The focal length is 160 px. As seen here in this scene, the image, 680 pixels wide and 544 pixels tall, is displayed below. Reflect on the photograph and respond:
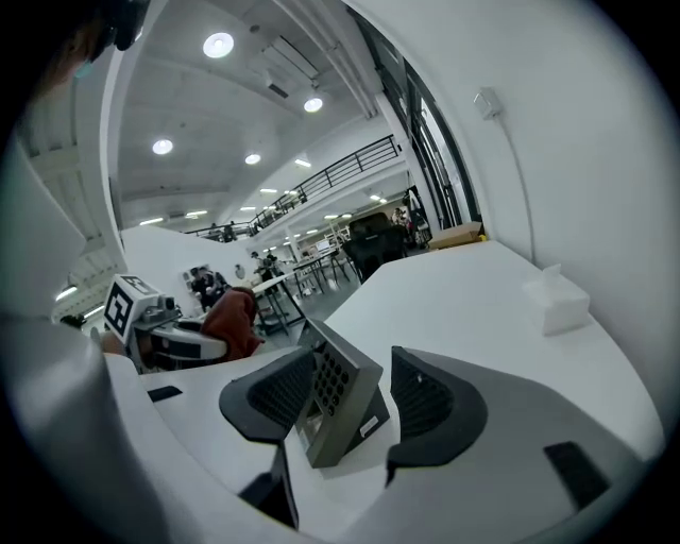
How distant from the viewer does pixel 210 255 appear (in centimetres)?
384.9

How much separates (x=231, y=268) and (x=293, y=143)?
14.363 feet

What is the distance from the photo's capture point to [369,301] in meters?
0.517

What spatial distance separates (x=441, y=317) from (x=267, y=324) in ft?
8.099

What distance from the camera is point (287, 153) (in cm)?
432.6

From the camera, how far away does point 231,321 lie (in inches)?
6.88

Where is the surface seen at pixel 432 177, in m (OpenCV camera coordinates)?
(1.654, -1.807, 2.652)

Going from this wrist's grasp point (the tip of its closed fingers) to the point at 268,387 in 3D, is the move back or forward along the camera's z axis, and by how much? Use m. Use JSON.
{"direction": "back", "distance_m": 0.049}

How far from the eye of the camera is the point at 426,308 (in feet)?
1.179

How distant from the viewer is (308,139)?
4114 mm

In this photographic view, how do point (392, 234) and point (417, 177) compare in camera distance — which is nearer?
point (392, 234)

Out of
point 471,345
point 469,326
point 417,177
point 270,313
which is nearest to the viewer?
point 471,345

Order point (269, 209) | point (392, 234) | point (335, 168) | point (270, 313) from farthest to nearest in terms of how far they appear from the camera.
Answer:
point (269, 209) > point (335, 168) > point (270, 313) > point (392, 234)

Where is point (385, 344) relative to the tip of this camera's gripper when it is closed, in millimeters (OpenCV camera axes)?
(80, 94, 189)

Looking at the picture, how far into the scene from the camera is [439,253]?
2.426ft

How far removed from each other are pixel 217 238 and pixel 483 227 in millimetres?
7011

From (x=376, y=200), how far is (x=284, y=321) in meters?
4.883

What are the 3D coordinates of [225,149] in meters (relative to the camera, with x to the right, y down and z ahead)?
(-3.477, -3.456, 3.232)

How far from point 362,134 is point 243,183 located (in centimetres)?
440.4

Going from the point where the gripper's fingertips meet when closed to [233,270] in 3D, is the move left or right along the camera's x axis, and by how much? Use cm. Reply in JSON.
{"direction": "left", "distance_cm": 354.8}

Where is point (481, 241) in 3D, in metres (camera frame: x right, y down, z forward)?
(0.661, -0.143, 0.649)

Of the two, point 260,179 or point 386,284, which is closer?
point 386,284

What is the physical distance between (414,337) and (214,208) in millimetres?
7242

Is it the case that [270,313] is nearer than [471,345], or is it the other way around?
[471,345]

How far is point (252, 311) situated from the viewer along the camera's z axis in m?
0.216

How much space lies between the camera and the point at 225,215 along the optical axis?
5.149 meters

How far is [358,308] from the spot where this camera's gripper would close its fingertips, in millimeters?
390
